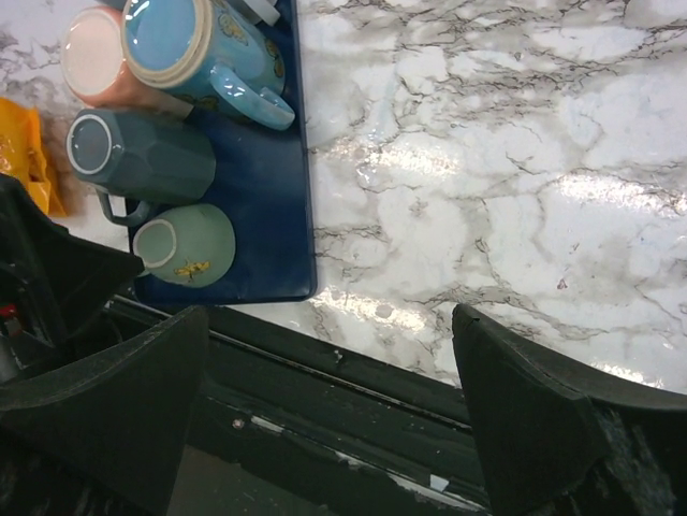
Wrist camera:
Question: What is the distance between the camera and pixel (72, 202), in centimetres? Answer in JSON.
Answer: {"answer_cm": 49.5}

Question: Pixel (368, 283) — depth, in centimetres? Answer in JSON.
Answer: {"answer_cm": 38.3}

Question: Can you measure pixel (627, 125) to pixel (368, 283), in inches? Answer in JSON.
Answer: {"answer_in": 9.3}

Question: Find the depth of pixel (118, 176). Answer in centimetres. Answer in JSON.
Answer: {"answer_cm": 33.6}

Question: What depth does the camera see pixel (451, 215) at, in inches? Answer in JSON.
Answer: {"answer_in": 14.0}

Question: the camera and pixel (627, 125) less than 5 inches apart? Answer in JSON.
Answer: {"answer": false}

